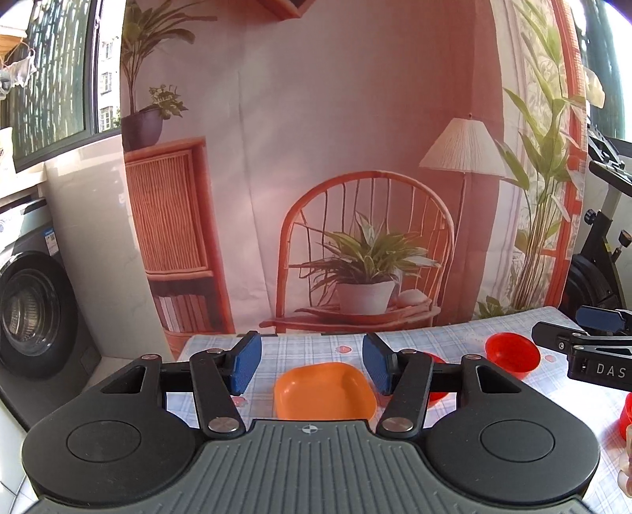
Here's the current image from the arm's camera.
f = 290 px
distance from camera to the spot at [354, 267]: 25.9 in
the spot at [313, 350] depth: 22.4 in
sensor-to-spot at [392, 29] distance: 17.2 in
